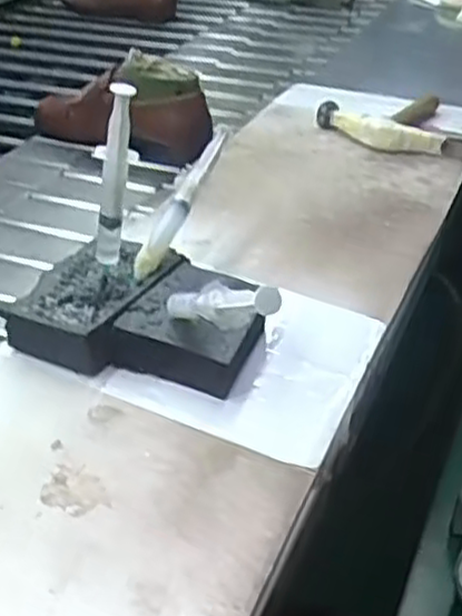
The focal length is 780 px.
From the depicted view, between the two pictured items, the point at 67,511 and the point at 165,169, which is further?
the point at 165,169

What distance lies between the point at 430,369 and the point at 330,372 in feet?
2.803

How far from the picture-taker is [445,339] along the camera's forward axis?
4.410 ft

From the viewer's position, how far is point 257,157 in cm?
83.9

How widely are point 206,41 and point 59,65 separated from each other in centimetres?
27.3

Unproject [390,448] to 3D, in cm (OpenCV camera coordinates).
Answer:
(28.3, 25.0, 136.9)

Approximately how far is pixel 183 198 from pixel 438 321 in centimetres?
82.4

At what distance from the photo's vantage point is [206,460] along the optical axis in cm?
47.0

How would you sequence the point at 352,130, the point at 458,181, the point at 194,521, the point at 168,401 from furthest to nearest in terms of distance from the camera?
the point at 352,130 → the point at 458,181 → the point at 168,401 → the point at 194,521

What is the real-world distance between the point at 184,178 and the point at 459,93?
0.965m

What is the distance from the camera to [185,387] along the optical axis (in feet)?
1.720

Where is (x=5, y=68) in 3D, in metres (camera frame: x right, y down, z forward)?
(-0.379, -0.397, 1.363)

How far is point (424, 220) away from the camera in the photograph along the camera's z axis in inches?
28.72

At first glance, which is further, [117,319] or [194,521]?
[117,319]

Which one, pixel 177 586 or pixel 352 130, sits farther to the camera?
pixel 352 130

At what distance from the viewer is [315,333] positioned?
0.585m

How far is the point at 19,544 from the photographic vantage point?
0.412 metres

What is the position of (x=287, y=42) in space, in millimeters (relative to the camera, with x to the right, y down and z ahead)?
(98, -454, 1415)

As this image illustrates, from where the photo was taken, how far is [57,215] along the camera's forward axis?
86.1cm

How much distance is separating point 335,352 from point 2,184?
53.5 centimetres

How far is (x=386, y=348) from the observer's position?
588 millimetres

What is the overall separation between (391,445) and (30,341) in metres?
0.954

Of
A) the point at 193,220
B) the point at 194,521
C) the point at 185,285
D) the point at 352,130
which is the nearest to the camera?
the point at 194,521
